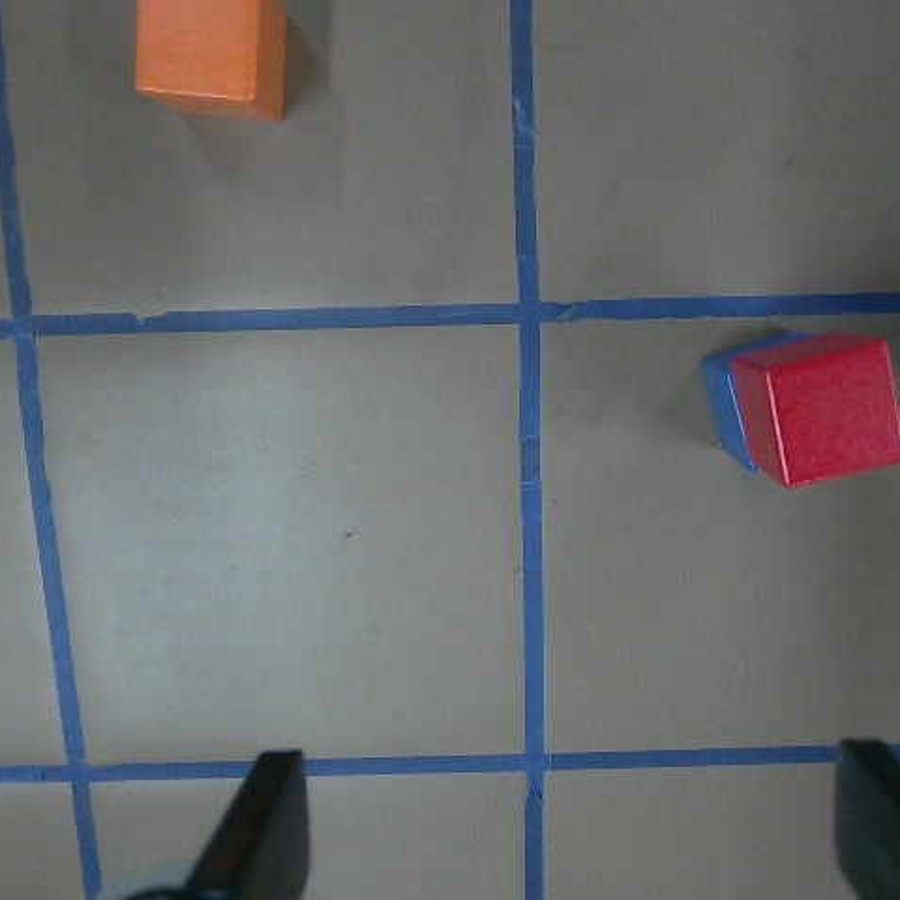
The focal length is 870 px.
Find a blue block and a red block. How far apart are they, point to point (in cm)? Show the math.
Blue block: at (715, 366), depth: about 40.2 cm
Red block: at (816, 394), depth: about 32.9 cm
Offset across the image: about 2.7 cm
Depth offset = 40.2 - 32.9 = 7.3 cm
Distance = sqrt(offset across the image^2 + depth offset^2) = sqrt(2.7^2 + 7.3^2) = 7.8 cm
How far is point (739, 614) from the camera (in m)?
0.454
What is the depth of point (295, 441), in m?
0.433
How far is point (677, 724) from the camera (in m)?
0.466
